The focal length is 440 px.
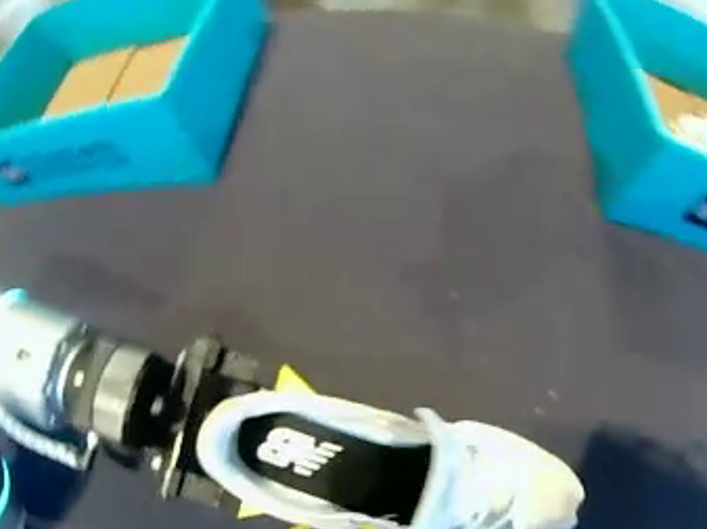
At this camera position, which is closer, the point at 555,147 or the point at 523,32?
the point at 555,147

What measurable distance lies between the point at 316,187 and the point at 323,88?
149 millimetres

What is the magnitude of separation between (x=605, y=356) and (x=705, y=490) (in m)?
0.188

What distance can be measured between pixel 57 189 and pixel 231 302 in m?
0.299

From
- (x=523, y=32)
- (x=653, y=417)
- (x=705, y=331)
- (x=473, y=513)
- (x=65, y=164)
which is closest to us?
(x=473, y=513)

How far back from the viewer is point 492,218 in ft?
1.373

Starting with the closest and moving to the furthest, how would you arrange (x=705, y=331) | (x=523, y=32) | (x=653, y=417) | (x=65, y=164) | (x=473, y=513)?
(x=473, y=513) < (x=653, y=417) < (x=705, y=331) < (x=65, y=164) < (x=523, y=32)

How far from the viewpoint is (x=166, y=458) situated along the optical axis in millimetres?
288

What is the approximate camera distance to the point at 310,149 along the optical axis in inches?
18.35

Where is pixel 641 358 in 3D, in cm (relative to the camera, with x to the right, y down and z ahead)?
(27.8, 7.4, 35.3)

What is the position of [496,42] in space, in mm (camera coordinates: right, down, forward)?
(195, -319, 538)

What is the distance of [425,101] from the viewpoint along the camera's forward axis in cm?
48.8

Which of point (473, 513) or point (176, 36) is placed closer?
point (473, 513)

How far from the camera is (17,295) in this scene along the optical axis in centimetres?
29.4

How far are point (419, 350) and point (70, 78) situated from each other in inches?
27.40

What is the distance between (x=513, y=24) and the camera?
0.560 metres

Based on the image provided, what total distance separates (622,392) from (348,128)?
15.20 inches

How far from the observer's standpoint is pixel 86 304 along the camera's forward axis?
41.1 centimetres

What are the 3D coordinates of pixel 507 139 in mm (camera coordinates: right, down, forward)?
(169, -147, 460)

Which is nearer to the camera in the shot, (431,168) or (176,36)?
(431,168)

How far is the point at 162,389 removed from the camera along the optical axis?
0.943 feet

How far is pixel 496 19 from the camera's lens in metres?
0.564

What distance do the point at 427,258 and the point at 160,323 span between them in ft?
0.858
